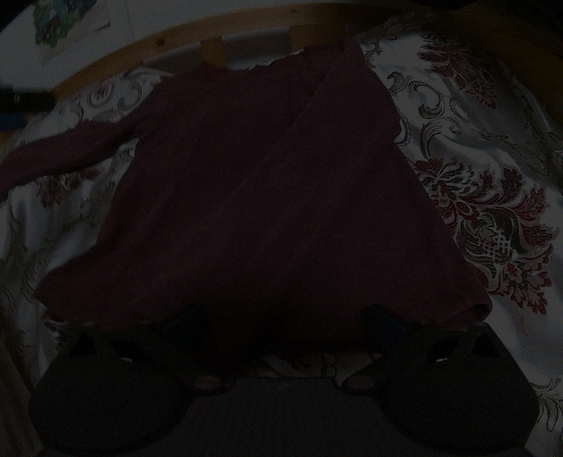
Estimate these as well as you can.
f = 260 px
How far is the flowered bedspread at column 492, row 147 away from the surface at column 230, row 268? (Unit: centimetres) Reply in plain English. They're about 29.7 cm apart.
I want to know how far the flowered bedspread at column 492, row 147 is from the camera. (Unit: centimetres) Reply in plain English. It's 20.4 cm away.
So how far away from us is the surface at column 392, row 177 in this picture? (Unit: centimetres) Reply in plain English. I'd say 23.2 cm.
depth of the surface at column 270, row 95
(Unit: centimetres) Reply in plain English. Somewhere near 33.4 cm.
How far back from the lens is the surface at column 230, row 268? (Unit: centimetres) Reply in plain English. Its depth is about 18.7 cm.
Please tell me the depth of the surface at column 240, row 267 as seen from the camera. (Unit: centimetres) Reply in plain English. Depth: 18.9 cm.
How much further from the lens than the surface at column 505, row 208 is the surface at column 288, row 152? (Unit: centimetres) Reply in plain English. My estimate is 9.5 cm.
